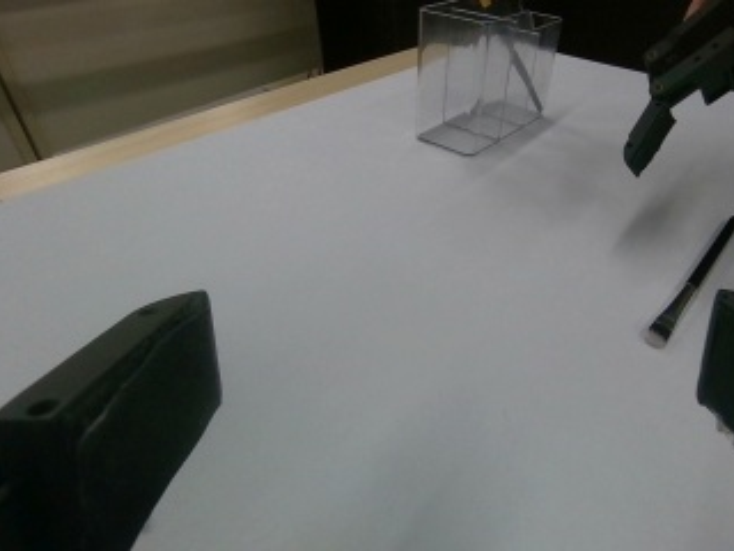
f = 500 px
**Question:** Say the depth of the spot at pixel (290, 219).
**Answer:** 32.6 centimetres

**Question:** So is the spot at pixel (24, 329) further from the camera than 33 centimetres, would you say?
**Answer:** no

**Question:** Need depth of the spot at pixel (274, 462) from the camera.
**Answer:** 19.3 centimetres

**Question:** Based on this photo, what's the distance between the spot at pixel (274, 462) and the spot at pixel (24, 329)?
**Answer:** 15.0 centimetres

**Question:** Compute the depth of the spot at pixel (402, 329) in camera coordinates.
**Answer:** 24.6 centimetres

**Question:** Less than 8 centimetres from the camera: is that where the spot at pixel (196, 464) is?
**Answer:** no

